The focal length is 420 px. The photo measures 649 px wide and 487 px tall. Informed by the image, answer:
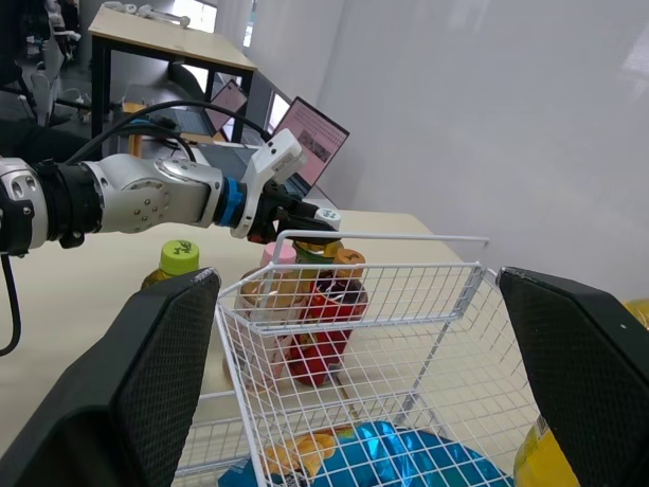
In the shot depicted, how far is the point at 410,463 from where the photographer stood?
0.263 metres

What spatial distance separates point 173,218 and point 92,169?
77 mm

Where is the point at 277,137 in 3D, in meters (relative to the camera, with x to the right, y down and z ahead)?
(-0.044, -0.101, 0.393)

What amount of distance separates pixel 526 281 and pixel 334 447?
0.680 feet

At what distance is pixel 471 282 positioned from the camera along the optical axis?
32.7 cm

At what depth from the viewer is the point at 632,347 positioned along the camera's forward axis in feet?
0.204

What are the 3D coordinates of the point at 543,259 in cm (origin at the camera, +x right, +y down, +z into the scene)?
(42.6, 3.2, 79.3)

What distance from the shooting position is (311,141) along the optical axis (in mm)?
1178

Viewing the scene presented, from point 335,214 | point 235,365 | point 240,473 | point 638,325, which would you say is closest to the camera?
point 638,325

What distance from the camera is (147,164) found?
351mm

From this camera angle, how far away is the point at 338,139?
1118mm

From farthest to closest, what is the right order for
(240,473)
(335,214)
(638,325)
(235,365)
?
(335,214) > (240,473) > (235,365) > (638,325)

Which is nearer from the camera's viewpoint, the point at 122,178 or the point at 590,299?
the point at 590,299

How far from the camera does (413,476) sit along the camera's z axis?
0.819ft

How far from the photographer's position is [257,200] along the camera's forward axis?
39.1 cm

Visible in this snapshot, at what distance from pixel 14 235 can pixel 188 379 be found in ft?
0.898

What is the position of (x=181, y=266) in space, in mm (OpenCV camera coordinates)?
(-107, 17, 312)

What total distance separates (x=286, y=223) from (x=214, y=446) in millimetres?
208

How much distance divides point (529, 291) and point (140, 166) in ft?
1.081

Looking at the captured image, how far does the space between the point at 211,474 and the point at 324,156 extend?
0.911 metres

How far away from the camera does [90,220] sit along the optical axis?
320 mm

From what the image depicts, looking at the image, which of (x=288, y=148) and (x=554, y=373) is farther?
(x=288, y=148)

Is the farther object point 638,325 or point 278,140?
point 278,140
